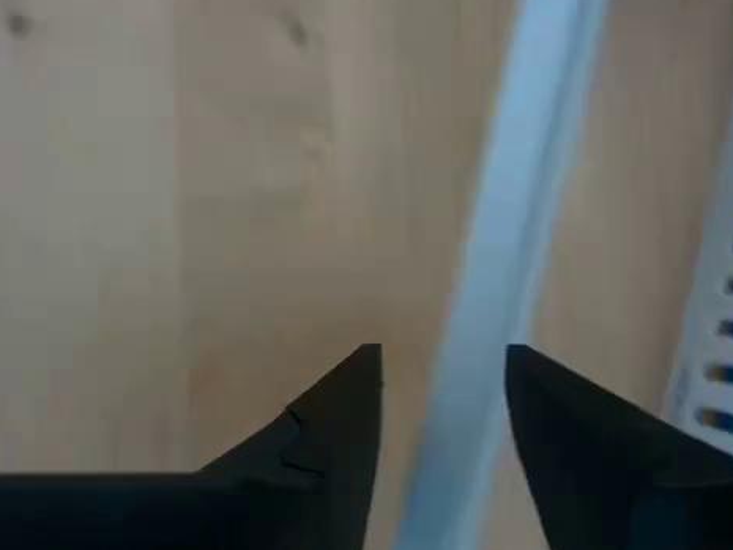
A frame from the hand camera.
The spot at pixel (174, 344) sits 6 in from the camera.
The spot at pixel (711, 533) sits 2 in from the camera.
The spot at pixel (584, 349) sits 6 in from the camera.
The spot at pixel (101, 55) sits 6 in from the camera.
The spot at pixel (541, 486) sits 3 in from the camera.
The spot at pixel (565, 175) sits 6 in from the camera.
